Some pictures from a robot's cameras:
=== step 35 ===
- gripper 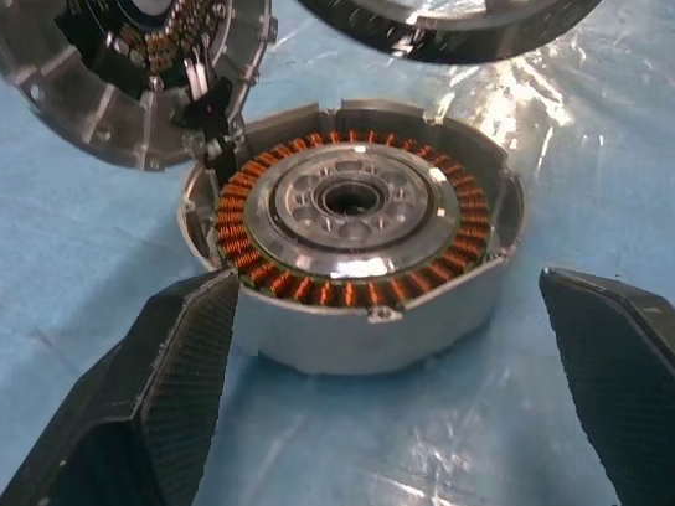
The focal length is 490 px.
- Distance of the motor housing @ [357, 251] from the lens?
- 12.5 cm.
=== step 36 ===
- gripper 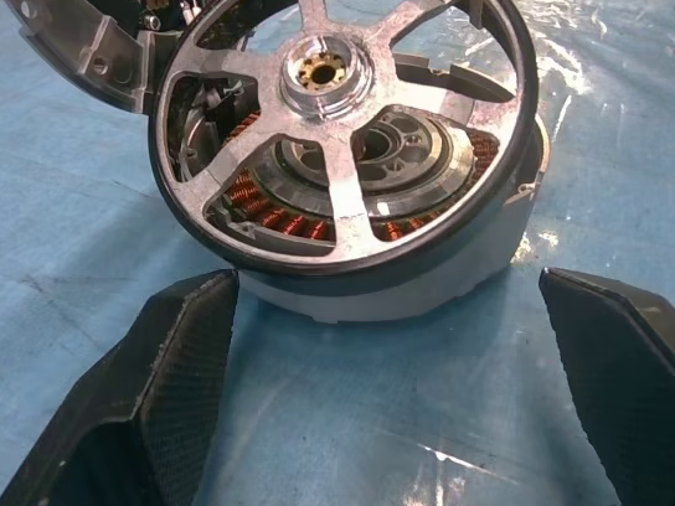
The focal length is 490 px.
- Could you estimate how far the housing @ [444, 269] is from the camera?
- 10.6 cm.
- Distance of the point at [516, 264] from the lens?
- 13.9 cm.
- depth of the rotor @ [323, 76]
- 10.6 cm.
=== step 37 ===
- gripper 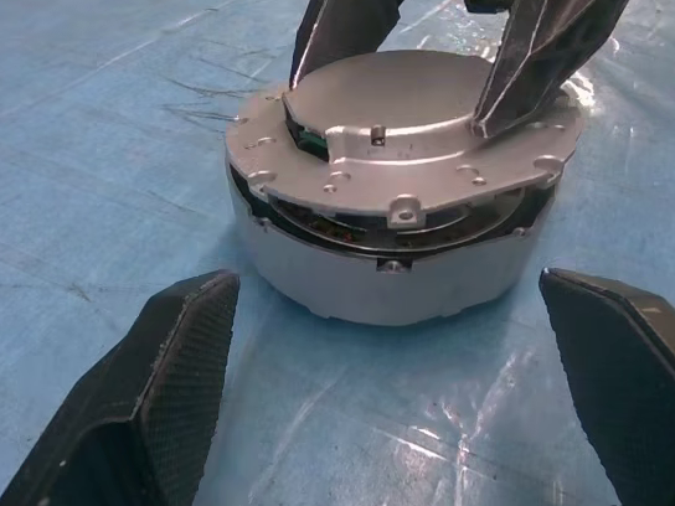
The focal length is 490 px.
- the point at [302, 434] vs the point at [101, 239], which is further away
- The point at [101, 239].
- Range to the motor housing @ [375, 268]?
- 11.3 cm.
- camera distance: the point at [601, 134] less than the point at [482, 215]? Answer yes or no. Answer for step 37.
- No.
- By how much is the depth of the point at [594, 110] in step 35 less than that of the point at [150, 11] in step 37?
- 6.9 cm.
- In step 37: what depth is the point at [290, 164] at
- 11.7 cm.
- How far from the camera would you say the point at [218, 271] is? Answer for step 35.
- 10.1 cm.
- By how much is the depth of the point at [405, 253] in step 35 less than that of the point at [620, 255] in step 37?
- 3.6 cm.
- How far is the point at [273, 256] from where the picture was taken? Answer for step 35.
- 12.6 cm.
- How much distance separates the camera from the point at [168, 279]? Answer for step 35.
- 15.4 cm.
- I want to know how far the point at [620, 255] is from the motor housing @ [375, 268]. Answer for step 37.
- 9.6 cm.
